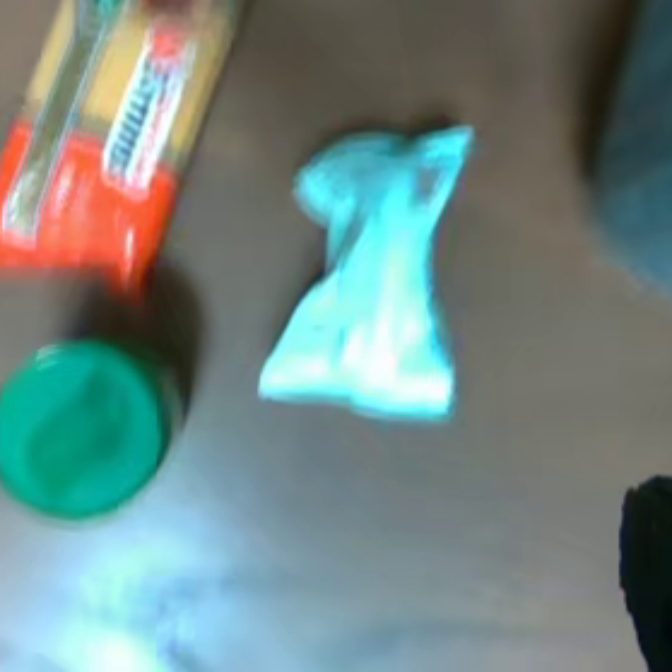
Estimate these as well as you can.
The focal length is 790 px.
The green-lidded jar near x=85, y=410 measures seven centimetres across.
